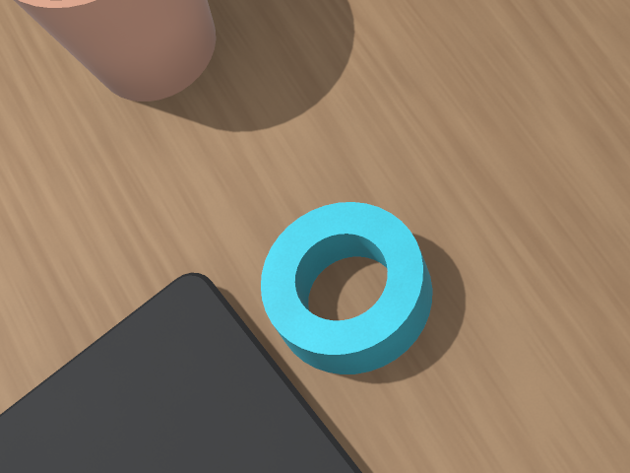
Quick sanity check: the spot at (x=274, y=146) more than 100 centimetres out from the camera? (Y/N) N
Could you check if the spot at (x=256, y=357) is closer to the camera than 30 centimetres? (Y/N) N
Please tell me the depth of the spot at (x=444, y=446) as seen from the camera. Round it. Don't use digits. Forty-eight centimetres
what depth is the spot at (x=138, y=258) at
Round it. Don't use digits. Fifty-three centimetres
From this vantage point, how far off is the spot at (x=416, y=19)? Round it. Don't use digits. Fifty-five centimetres
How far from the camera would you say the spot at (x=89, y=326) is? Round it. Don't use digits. Fifty-three centimetres
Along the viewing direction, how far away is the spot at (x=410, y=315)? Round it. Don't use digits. Forty-eight centimetres
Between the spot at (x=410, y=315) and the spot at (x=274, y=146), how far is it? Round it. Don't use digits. Ten centimetres
